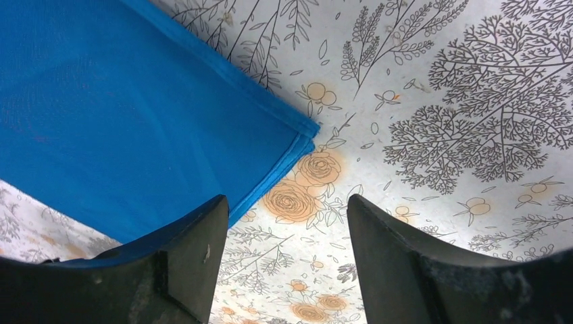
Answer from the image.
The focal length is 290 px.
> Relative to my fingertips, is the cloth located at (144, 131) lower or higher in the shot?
higher
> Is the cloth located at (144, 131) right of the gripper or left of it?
left
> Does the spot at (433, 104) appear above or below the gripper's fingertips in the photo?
above
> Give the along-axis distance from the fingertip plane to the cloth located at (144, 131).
around 0.065 m
